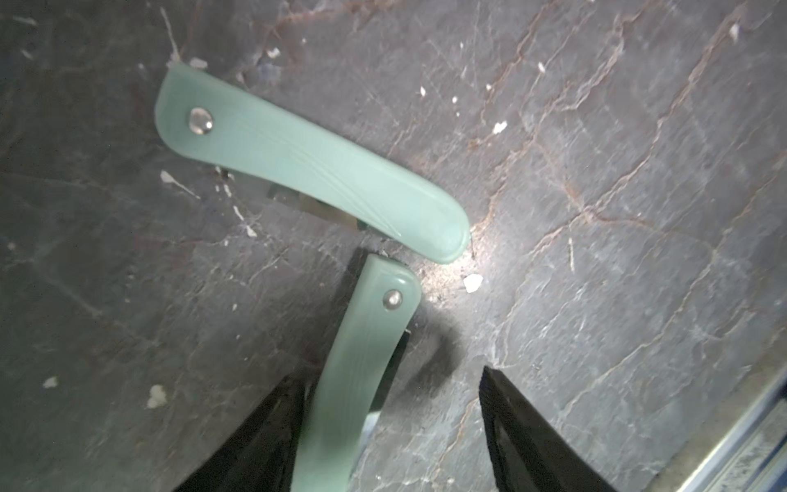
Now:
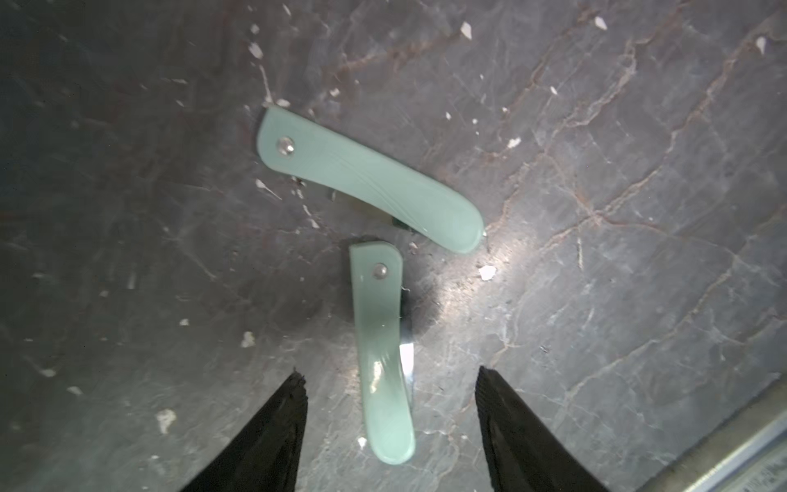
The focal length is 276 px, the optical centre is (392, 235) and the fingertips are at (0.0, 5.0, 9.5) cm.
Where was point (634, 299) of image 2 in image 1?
[624, 302]
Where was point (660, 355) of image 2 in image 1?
[649, 359]
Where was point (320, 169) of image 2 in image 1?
[258, 156]
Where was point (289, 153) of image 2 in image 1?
[207, 133]
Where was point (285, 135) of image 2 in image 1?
[199, 106]
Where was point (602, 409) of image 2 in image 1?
[595, 425]
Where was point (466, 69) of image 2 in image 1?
[443, 35]
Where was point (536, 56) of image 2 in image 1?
[522, 26]
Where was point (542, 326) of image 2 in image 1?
[534, 341]
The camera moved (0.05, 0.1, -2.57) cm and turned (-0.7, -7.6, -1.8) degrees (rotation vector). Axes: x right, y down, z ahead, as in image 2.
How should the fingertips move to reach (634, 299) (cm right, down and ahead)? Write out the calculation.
In image 1: (624, 302)
Lens distortion: small
Corrected for the turn = (624, 302) rotated by (0.7, 7.6, 1.8) degrees = (691, 316)
Shift in x = 691 - 634 = 57 px
Pixels from centre = 691 - 392 = 299 px
Depth = (focal length · move right - pixels from centre · move ahead) / shift = (276 · 0.05 - 299 · (-2.57)) / 57 = (13.8 - (-768.43)) / 57 = 782.23 / 57 = 13.7 cm
Right of the camera ≈ 12.1 cm
Down from the camera ≈ 3.0 cm
Offset = (right, down, depth) - fingertips = (12.1, 3.0, 13.7) - (0.0, 5.0, 9.5) = (12.1, -2.0, 4.2) cm
If I closed now, would that point be between the fingertips? no
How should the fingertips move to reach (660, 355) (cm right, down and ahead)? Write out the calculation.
In image 1: (649, 359)
Lens distortion: small
Corrected for the turn = (649, 359) rotated by (0.7, 7.6, 1.8) degrees = (721, 383)
Shift in x = 721 - 660 = 61 px
Pixels from centre = 721 - 392 = 329 px
Depth = (focal length · move right - pixels from centre · move ahead) / shift = (276 · 0.05 - 329 · (-2.57)) / 61 = (13.8 - (-845.53)) / 61 = 859.33 / 61 = 14.1 cm
Right of the camera ≈ 13.7 cm
Down from the camera ≈ 5.8 cm
Offset = (right, down, depth) - fingertips = (13.7, 5.8, 14.1) - (0.0, 5.0, 9.5) = (13.7, 0.8, 4.6) cm
If I closed now, would that point be between the fingertips? no
